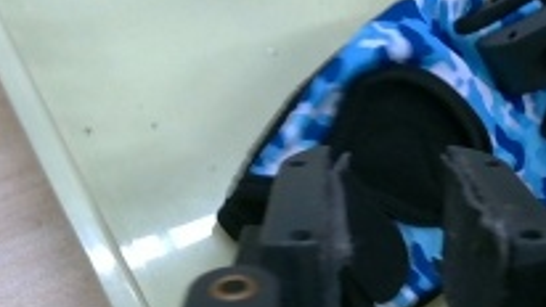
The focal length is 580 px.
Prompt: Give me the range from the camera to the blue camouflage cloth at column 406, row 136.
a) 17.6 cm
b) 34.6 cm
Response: a

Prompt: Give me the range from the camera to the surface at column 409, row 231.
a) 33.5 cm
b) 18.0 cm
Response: b

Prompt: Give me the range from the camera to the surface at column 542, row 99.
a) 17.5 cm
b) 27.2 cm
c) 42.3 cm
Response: a

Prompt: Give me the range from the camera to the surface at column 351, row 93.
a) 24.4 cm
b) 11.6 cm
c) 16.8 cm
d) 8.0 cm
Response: c

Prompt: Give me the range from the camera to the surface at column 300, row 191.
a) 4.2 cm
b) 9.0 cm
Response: b

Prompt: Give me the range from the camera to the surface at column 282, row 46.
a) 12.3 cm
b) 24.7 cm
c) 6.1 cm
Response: b

